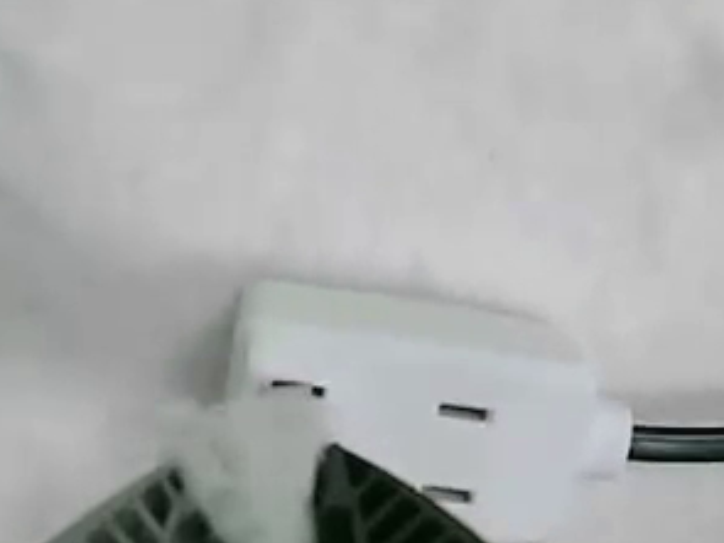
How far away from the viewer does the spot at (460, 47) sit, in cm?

14.3

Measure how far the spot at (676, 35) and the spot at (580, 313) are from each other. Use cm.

4.0

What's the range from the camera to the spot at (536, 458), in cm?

16.0

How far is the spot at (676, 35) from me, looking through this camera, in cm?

14.5

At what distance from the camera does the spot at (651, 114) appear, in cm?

14.9

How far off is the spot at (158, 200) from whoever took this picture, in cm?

14.7

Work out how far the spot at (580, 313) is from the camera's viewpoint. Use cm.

16.0

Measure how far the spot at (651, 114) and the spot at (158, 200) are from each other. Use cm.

6.6

